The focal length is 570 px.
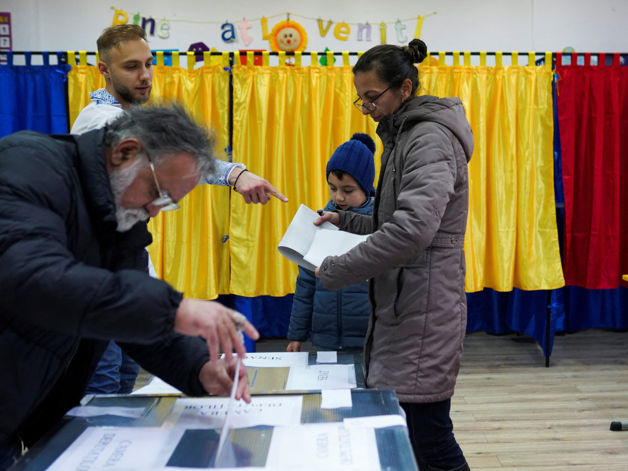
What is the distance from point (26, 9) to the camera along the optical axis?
166 inches

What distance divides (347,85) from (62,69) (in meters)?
1.66

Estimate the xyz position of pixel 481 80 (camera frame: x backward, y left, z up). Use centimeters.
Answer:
(-337, -99, 92)

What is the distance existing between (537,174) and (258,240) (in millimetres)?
1725

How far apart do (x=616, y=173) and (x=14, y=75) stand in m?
3.70

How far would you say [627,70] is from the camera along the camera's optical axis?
139 inches

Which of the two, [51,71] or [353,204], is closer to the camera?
[353,204]

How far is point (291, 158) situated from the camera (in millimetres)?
3392

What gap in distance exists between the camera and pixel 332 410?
0.95 meters

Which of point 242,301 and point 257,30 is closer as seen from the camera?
point 242,301

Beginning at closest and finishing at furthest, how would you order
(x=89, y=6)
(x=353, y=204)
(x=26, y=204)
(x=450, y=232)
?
(x=26, y=204), (x=450, y=232), (x=353, y=204), (x=89, y=6)

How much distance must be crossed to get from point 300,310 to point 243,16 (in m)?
3.04

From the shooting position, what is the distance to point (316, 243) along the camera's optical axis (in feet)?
5.32

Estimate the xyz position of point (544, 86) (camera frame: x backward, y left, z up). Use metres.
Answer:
(-3.38, -1.37, 0.88)

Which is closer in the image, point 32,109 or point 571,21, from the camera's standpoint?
point 32,109

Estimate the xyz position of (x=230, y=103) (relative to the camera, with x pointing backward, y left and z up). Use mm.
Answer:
(-3339, 494, 781)

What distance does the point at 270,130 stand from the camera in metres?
3.37

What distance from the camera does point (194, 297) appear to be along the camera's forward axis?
132 inches

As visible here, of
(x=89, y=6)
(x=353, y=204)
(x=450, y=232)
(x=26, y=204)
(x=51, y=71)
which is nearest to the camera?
(x=26, y=204)

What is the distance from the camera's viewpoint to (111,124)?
3.12 ft

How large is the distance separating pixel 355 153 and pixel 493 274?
73.0 inches

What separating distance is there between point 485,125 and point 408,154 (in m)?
2.13

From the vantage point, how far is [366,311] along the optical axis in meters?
1.99
